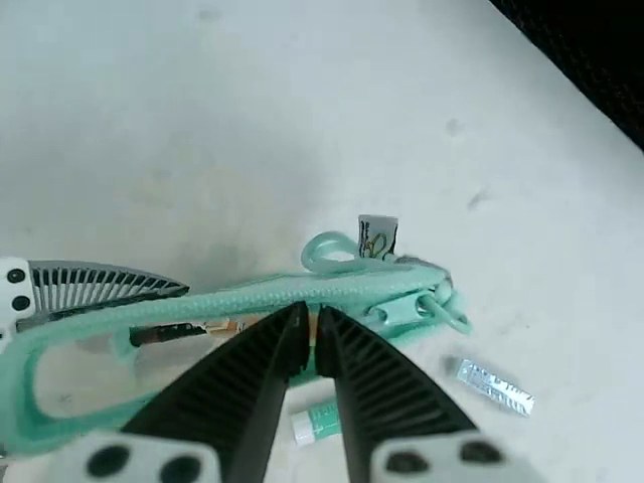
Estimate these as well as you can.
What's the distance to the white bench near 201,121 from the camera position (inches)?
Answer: I'd say 13.3 in.
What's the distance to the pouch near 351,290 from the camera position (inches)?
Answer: I'd say 6.0 in.
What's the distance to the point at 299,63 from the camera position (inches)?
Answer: I'd say 14.2 in.
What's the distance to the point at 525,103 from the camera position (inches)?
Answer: I'd say 15.2 in.
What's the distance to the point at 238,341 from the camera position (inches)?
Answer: I'd say 4.5 in.
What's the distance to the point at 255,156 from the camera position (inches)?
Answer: I'd say 13.4 in.
